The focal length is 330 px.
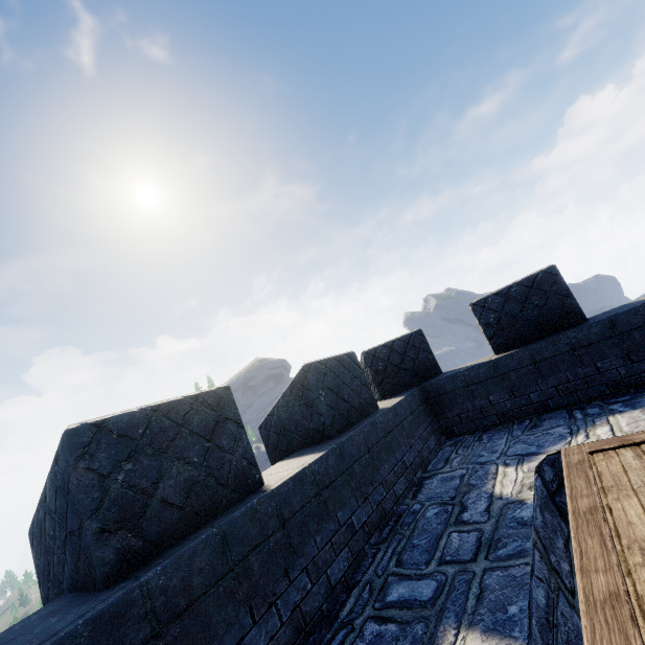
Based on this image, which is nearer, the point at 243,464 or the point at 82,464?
the point at 82,464

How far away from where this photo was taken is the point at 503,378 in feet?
17.5

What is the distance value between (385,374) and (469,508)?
125 inches

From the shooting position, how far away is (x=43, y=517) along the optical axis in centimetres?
238

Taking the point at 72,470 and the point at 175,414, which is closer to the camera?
the point at 72,470

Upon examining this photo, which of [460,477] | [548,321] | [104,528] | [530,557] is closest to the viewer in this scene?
[104,528]

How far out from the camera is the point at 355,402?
471cm

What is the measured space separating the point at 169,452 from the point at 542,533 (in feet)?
9.99

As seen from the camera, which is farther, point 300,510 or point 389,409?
point 389,409

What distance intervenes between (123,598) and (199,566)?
436mm

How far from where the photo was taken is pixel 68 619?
5.55 ft

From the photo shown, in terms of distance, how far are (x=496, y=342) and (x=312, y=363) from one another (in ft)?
10.8

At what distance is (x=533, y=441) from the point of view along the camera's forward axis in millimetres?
4230

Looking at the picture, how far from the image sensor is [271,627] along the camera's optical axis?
7.35 feet

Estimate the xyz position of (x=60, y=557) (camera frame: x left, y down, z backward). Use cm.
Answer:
(178, 160, -224)

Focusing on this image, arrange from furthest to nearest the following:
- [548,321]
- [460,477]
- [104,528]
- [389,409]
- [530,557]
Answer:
[548,321] > [389,409] > [460,477] > [530,557] > [104,528]

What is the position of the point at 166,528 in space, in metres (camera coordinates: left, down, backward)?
(1.07, 1.42, -2.27)

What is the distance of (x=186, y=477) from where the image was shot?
8.26 ft

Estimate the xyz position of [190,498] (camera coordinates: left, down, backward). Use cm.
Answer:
(98, 132, -247)

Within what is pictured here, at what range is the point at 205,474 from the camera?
264 cm

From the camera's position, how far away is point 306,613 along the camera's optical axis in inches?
97.6

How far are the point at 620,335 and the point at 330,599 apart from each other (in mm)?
4819

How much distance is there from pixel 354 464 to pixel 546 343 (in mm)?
3481
